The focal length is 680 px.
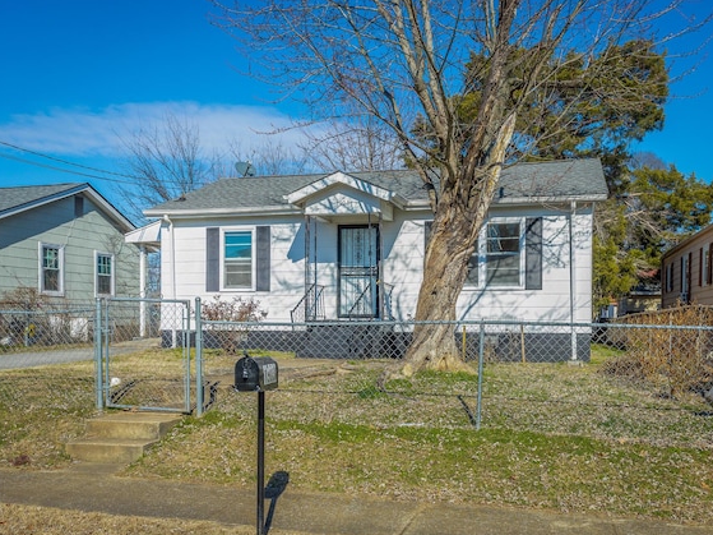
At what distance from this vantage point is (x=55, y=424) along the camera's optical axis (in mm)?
7443

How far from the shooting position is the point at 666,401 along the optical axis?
7.84 metres

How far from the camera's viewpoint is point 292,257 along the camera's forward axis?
1436 cm

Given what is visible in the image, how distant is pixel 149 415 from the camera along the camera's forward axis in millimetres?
7291

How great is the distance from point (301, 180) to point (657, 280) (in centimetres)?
2415

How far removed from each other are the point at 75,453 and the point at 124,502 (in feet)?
5.23

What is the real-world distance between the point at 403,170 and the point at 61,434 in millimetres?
10442

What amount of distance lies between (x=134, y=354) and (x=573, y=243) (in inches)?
343

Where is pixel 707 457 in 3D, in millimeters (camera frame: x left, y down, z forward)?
(-3003, 1627, 5769)

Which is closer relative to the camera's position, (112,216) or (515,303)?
(515,303)

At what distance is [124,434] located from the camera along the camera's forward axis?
23.0 feet

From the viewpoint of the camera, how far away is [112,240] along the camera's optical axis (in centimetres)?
2187

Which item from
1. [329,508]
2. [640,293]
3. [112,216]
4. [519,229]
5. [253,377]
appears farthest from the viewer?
[640,293]

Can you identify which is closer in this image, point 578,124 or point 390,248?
point 578,124

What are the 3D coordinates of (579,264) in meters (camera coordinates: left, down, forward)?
(-4.25, -0.05, 12.89)

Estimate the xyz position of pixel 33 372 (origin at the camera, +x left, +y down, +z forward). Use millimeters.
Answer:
(4857, 1575, 10403)

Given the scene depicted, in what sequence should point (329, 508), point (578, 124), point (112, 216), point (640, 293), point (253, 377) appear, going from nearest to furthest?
point (253, 377), point (329, 508), point (578, 124), point (112, 216), point (640, 293)

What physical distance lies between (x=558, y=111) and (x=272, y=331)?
7437 millimetres

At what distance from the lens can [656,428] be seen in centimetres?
660

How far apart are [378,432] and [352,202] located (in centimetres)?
706

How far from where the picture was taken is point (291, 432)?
6.75 metres

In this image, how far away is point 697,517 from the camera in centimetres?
489

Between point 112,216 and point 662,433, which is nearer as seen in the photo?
point 662,433
